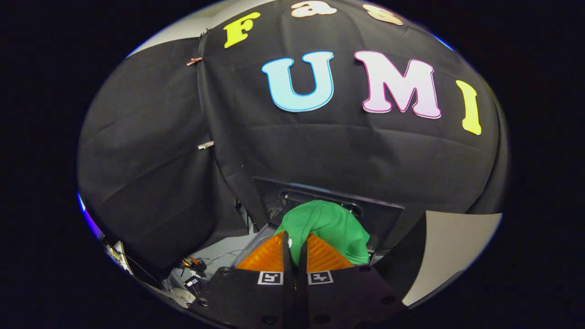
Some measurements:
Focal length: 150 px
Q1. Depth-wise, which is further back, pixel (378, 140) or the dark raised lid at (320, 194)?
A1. That would be pixel (378, 140).

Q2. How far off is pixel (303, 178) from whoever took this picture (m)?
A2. Its depth is about 0.743 m.

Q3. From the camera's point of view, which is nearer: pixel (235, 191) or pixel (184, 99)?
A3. Pixel (184, 99).

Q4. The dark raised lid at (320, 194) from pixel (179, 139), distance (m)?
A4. About 0.828 m.

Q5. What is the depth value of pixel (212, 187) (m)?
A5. Somewhere near 0.893 m.

